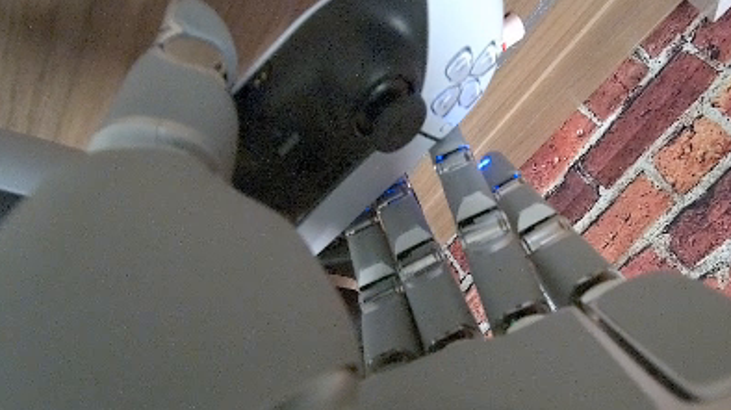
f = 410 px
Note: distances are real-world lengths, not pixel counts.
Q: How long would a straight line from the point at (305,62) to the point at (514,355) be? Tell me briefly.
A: About 7.8 cm apart.
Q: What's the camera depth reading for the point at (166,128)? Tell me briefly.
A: It's about 8.1 cm away.
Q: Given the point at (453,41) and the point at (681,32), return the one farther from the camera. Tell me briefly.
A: The point at (681,32), it's more distant.
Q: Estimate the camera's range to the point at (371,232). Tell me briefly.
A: 13.6 cm from the camera.
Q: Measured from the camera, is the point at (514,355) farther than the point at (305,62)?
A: nope
